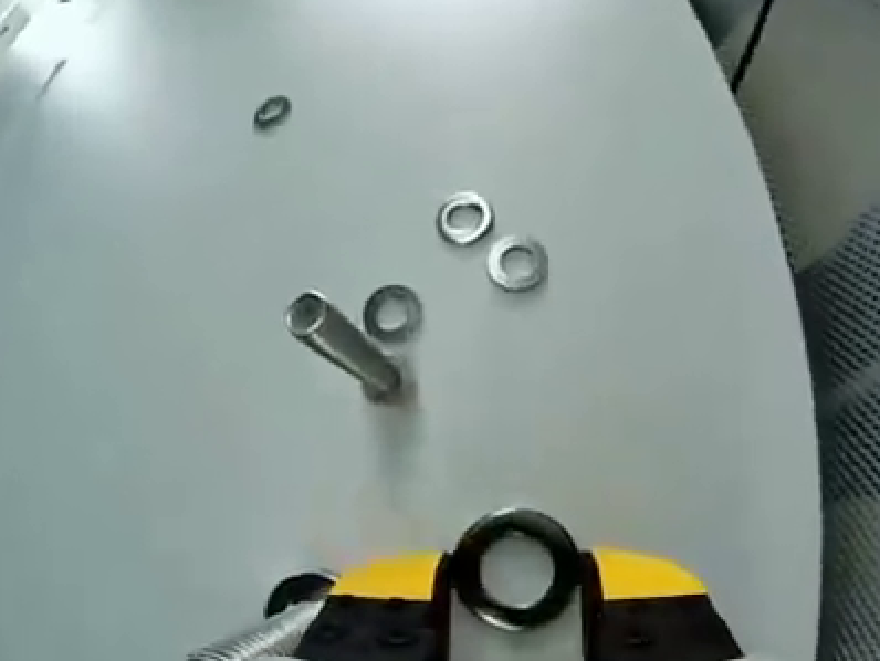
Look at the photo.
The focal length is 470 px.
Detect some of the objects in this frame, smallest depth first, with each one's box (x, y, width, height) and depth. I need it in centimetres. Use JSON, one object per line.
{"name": "metal cylinder", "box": [285, 292, 117, 108], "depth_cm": 8.1}
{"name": "metal washer", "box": [363, 285, 59, 58], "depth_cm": 14.7}
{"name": "metal washer", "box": [486, 237, 62, 55], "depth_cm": 14.9}
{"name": "metal washer", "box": [254, 95, 38, 35], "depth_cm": 17.8}

